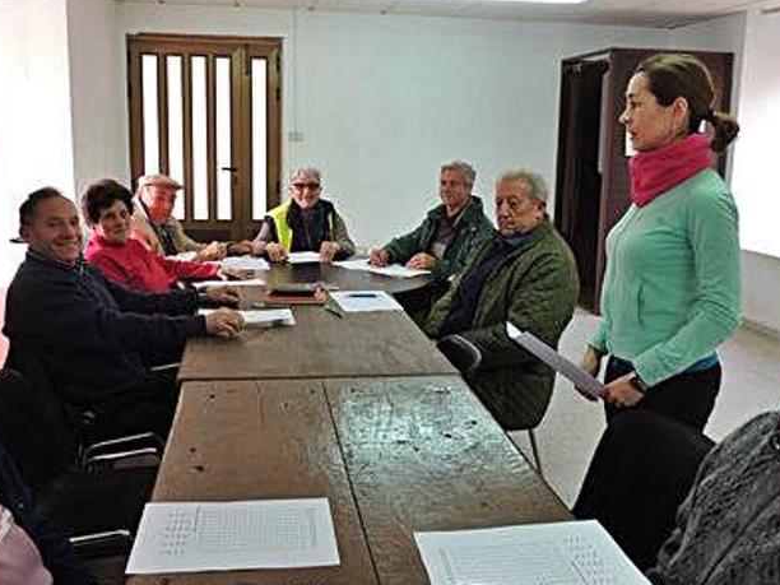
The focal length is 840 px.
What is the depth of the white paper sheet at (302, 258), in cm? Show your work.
Edges: (286, 259), (321, 256)
True span: about 19.0 cm
Span in pixels = sqrt((321 - 286)^2 + (259 - 256)^2) = 35 px
Distance from the camera = focal length * true span / span in pixels = 840 * 19.0 / 35 = 456.0 cm
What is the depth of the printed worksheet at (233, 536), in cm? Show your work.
Edges: (133, 538), (334, 530)
True span: about 32.0 cm
Span in pixels = sqrt((334 - 133)^2 + (538 - 530)^2) = 201 px
Distance from the camera = focal length * true span / span in pixels = 840 * 32.0 / 201 = 133.7 cm
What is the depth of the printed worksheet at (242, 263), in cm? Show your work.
Edges: (219, 261), (269, 264)
True span: about 25.6 cm
Span in pixels = sqrt((269 - 219)^2 + (264 - 261)^2) = 50 px
Distance from the camera = focal length * true span / span in pixels = 840 * 25.6 / 50 = 430.1 cm
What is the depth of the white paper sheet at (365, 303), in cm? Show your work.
Edges: (330, 301), (397, 301)
True span: about 26.1 cm
Span in pixels = 397 - 330 = 67 px
Distance from the camera = focal length * true span / span in pixels = 840 * 26.1 / 67 = 327.2 cm
